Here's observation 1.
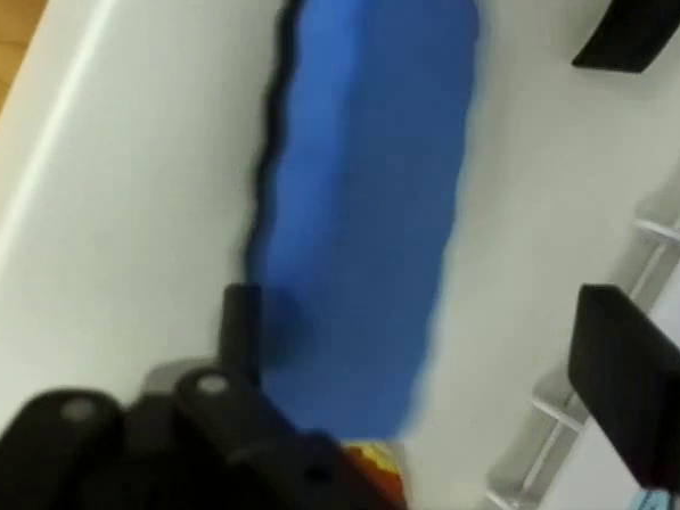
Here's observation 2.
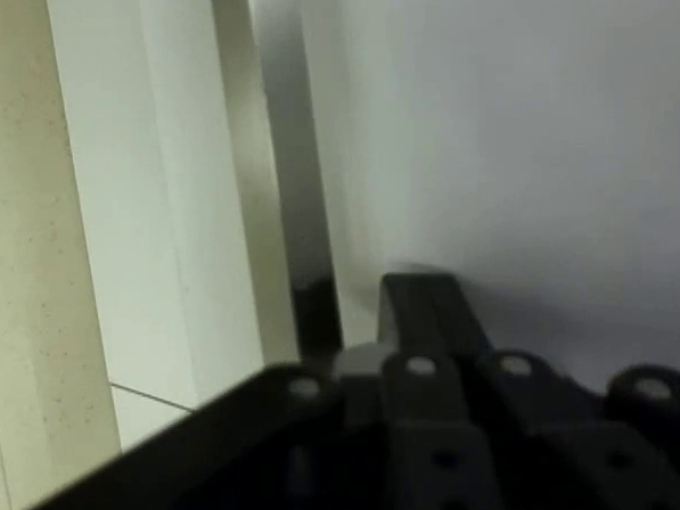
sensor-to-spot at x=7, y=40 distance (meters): 0.889
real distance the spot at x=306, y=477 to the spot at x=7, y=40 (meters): 0.890
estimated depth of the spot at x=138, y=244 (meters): 0.815
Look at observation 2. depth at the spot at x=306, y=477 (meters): 0.122
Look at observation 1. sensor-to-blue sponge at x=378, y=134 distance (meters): 0.191
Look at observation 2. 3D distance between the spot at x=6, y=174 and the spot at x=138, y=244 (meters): 0.205
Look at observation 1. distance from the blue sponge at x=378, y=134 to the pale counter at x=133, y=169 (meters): 0.057
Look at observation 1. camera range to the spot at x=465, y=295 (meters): 0.274
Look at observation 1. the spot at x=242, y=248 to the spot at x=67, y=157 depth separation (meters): 0.036
